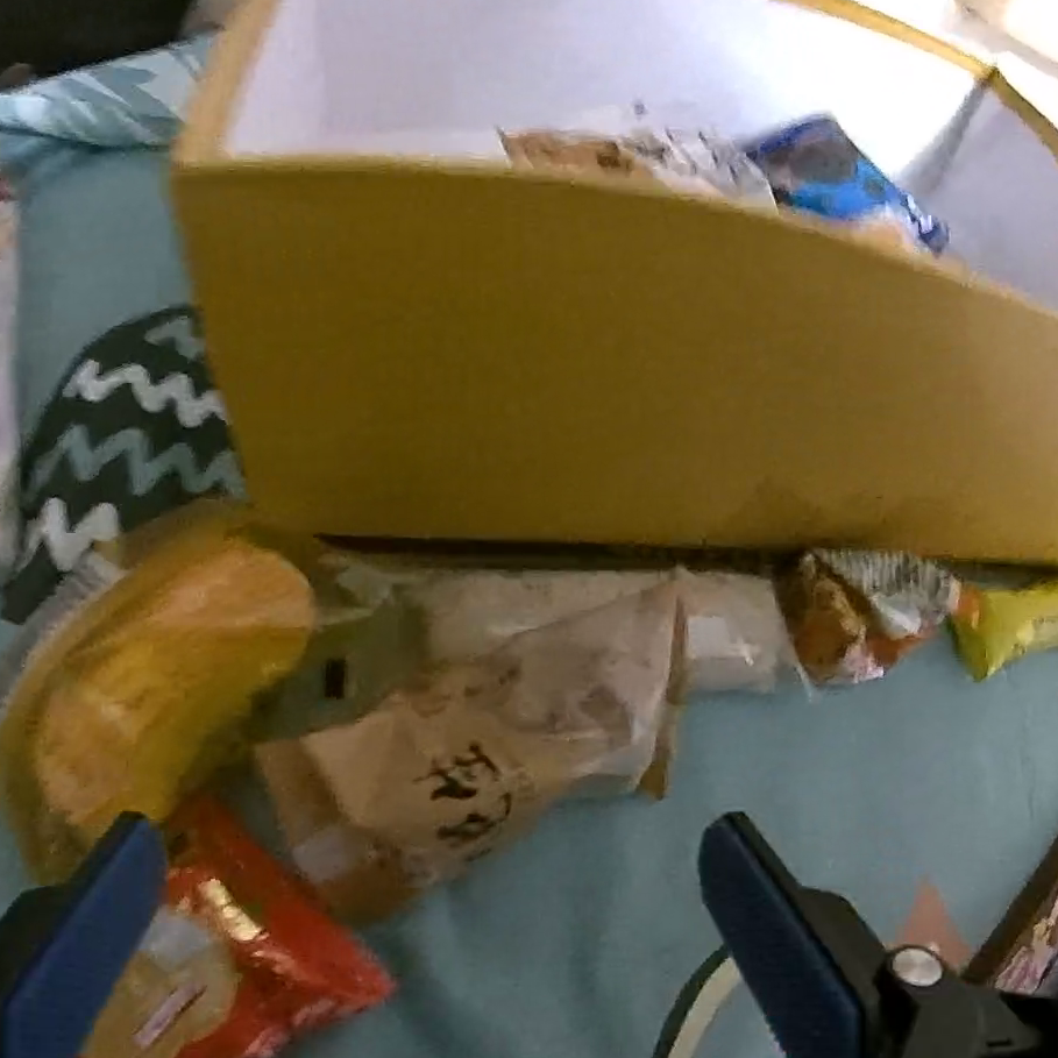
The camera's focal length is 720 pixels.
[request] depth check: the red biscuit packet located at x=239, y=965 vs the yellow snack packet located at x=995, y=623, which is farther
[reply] The yellow snack packet
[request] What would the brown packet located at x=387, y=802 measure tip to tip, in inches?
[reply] 3.3 in
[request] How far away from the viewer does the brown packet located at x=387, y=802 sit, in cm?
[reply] 12.1 cm
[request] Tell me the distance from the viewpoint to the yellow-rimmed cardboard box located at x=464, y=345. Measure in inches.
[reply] 4.4 in
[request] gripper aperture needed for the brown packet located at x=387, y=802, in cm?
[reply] 3.5 cm
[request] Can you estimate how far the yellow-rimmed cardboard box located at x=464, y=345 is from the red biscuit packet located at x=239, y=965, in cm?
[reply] 12.6 cm
